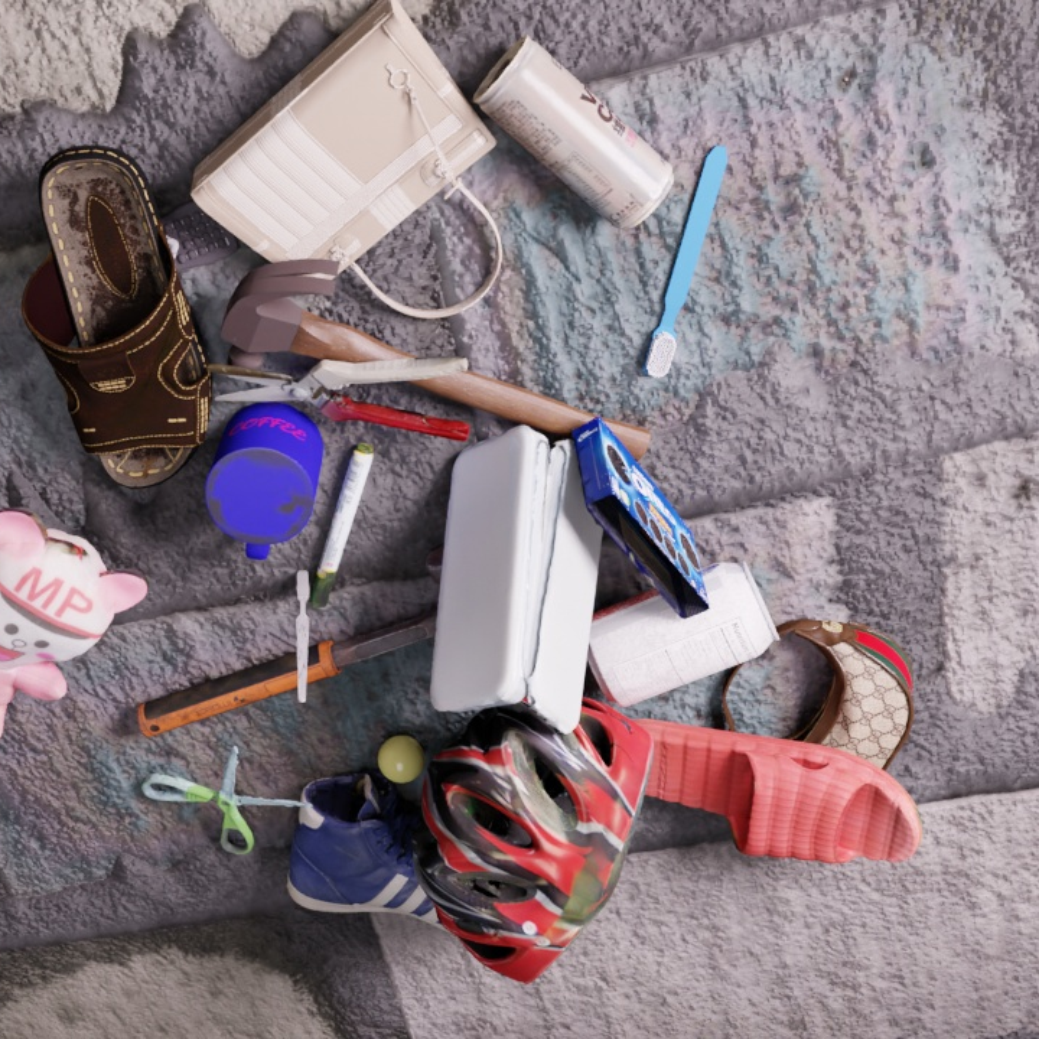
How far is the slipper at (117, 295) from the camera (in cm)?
93.7
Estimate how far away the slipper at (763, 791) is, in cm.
106.6
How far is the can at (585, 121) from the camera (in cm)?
86.9
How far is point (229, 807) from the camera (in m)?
1.135
